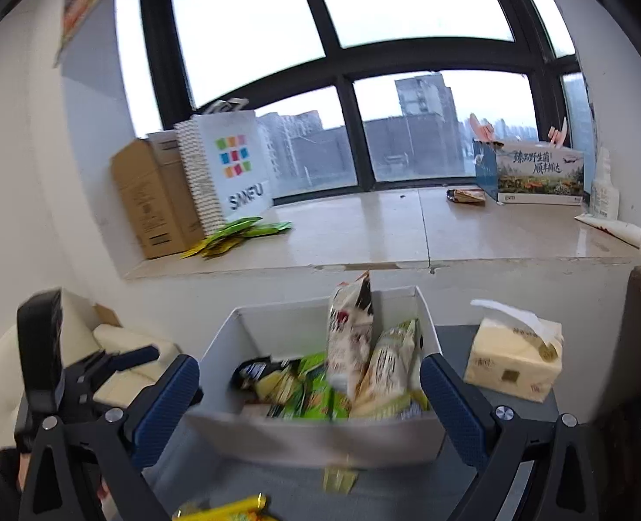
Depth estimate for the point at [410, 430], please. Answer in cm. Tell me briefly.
The camera is 19.4 cm from the point at [410, 430].
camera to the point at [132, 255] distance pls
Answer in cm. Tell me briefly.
Approximately 77.2 cm.
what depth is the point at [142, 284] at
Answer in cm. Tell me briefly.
It's roughly 68.2 cm from the lens.
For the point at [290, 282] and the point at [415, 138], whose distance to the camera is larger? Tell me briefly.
That would be the point at [415, 138].
